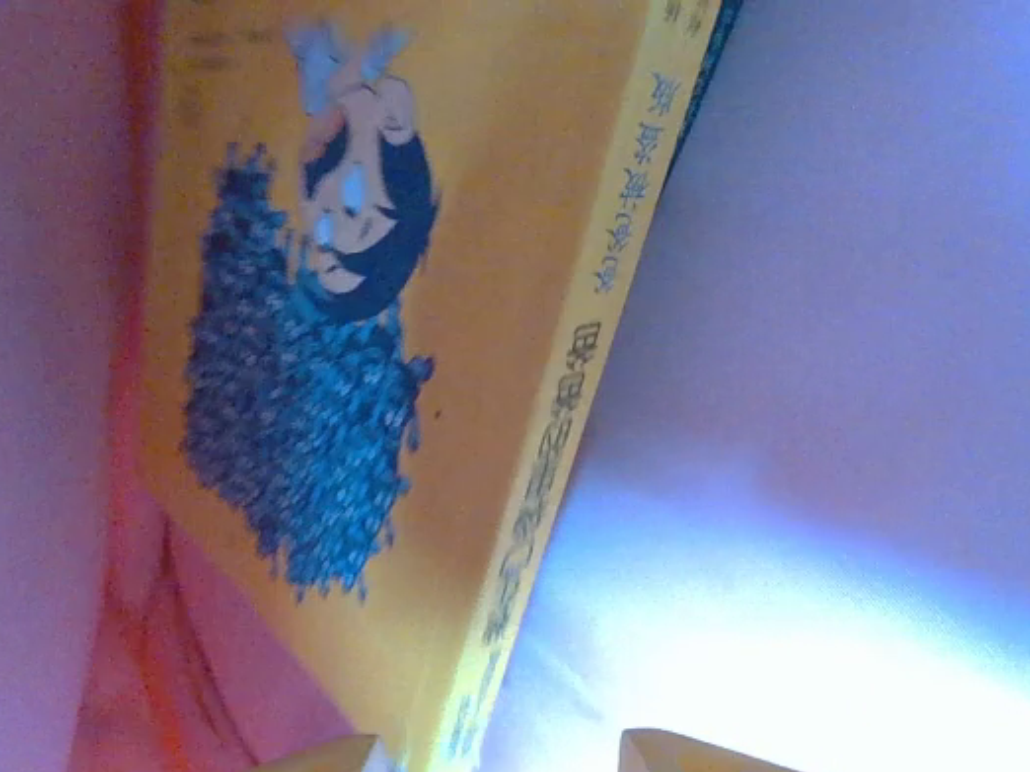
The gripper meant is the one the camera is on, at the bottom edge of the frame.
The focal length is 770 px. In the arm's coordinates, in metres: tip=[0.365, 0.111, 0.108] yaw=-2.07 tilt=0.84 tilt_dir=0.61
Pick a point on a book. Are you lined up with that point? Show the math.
Book: pixel (405, 192)
Going straight down, the gripper lands at: (637, 699)
Gap right in the image ≈ -0.046 m
Gap up in the image ≈ 0.081 m
Image right, in the arm's axes = (cos(yaw), sin(yaw)) = (cos(-2.07), sin(-2.07)) = (-0.479, -0.878)
Image up, in the arm's axes = (-sin(yaw), cos(yaw)) = (0.878, -0.479)
Move = gap right × image right + gap up × image up = -0.046 × (-0.479, -0.878) + 0.081 × (0.878, -0.479) = (0.093, 0.002) m
Goal = tip + move = (0.365, 0.111) + (0.093, 0.002) = (0.458, 0.113) m
Distance to move = √(0.093² + 0.002²) = 0.093 m
Lined up (within 0.02 m)? 0.093 ≥ 0.02, so no
